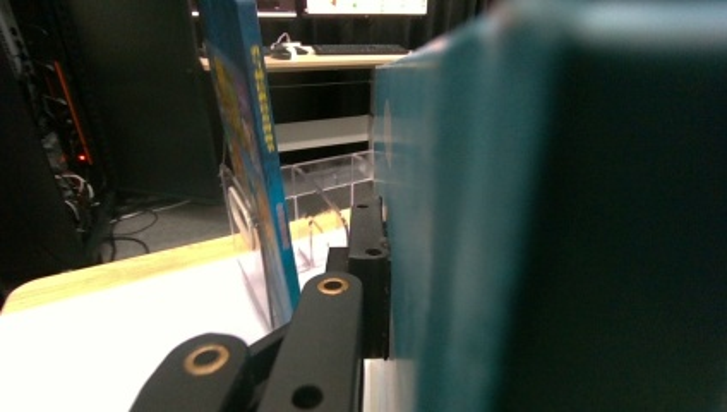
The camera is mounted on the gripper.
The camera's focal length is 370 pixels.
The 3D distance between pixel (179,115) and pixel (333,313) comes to 1.74 m.
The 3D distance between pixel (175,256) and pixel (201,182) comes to 1.33 m.
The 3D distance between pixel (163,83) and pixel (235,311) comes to 1.43 m.
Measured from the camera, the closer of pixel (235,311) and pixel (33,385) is pixel (33,385).
